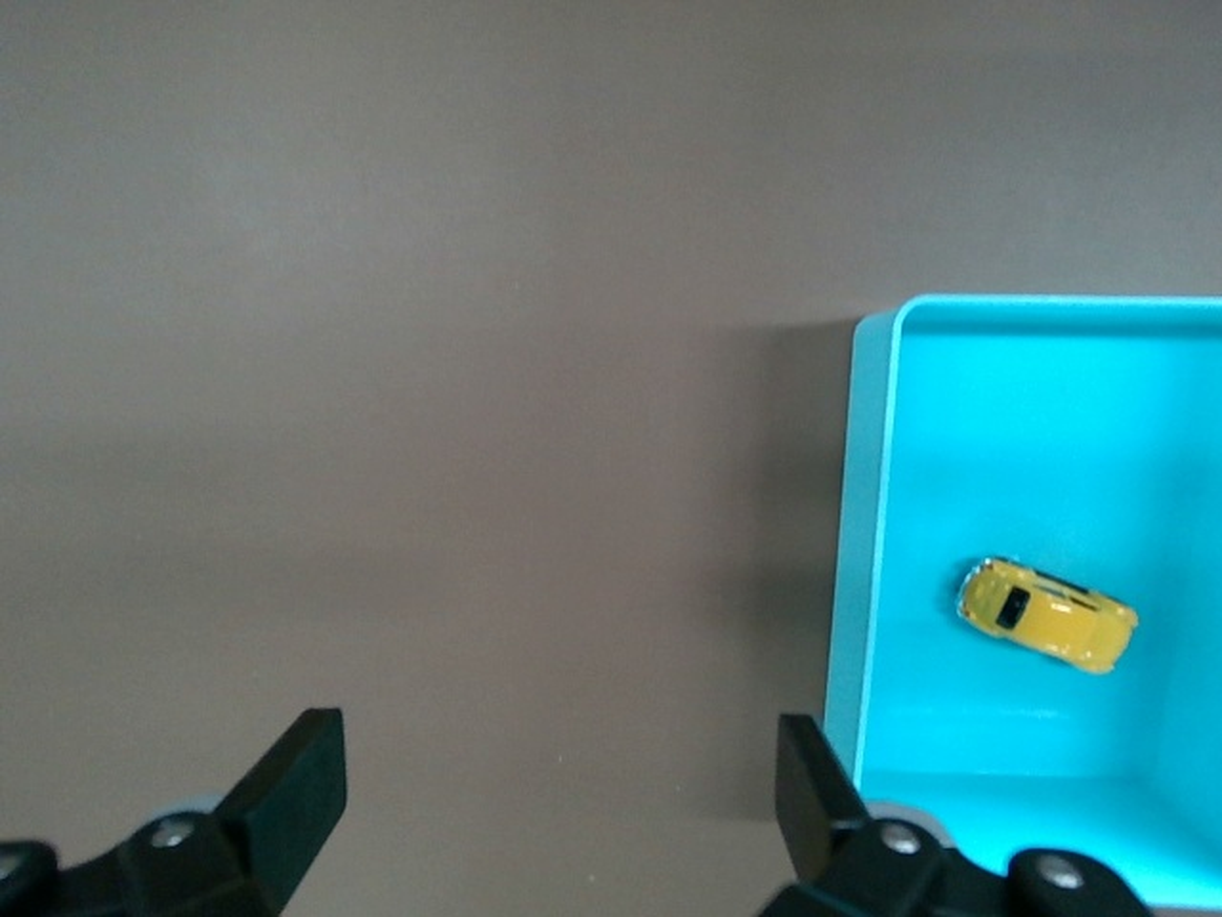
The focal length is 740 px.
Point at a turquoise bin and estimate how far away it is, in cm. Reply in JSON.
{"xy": [1041, 430], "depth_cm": 44.6}
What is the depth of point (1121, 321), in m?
0.413
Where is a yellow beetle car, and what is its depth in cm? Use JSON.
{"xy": [1016, 602], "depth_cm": 43.7}
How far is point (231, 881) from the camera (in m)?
0.095
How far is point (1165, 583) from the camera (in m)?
0.460
